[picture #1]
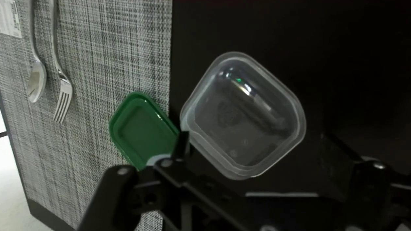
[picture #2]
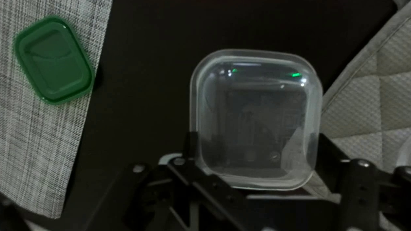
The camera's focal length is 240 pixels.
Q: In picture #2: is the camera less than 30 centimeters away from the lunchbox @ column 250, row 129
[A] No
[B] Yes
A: B
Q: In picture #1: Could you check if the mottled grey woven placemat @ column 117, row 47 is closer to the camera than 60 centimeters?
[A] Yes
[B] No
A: A
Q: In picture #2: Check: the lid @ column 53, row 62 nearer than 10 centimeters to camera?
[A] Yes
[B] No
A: B
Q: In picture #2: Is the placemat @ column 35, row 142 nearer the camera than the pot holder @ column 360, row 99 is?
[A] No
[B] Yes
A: A
